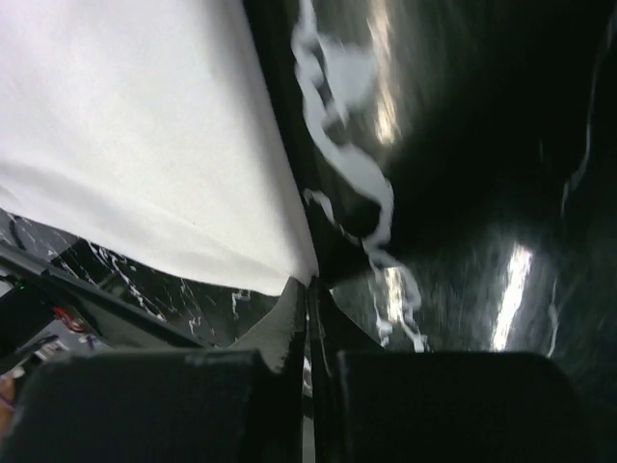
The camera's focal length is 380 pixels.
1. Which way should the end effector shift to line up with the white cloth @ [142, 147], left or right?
left
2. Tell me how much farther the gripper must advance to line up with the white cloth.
about 36 mm
